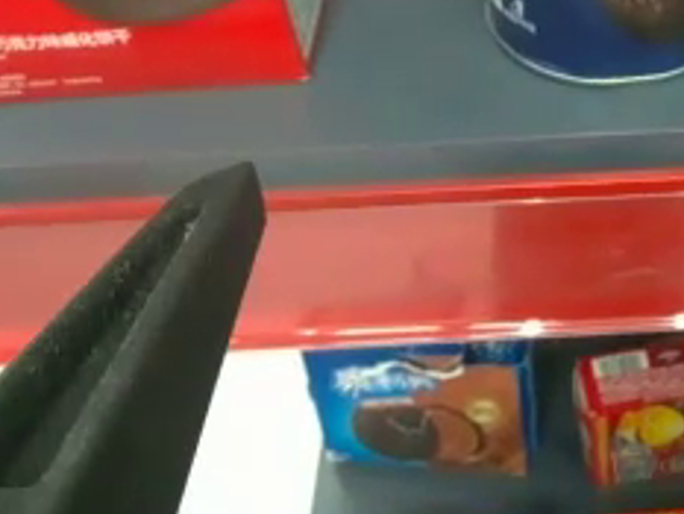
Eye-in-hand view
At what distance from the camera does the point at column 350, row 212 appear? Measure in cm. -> 22.2 centimetres.
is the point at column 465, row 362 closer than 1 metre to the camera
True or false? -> True.
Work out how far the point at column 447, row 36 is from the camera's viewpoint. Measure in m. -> 0.247 metres.
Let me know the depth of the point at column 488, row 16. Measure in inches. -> 9.8 inches.
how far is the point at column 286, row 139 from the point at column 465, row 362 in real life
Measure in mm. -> 315 millimetres.
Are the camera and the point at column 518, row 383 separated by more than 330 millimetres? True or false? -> True.
